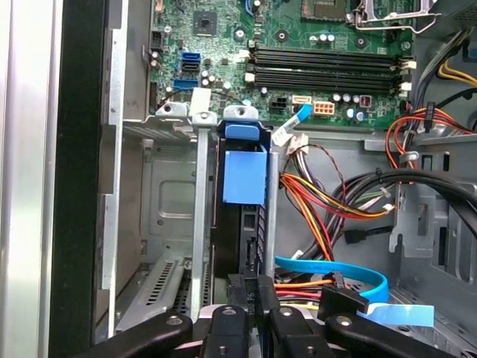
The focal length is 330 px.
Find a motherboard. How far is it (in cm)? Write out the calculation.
Pixel: (259, 32)
Endpoints: (151, 40), (411, 43)
Apparent span = sqrt((411 - 151)^2 + (43 - 40)^2) = 260 px
Actual span ≈ 24.0 cm
Distance from the camera = focal length * actual span / apparent span = 330 * 24.0 / 260 = 30.5 cm
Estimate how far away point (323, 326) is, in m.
0.106
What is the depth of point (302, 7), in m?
0.301
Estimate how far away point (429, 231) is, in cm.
26.6
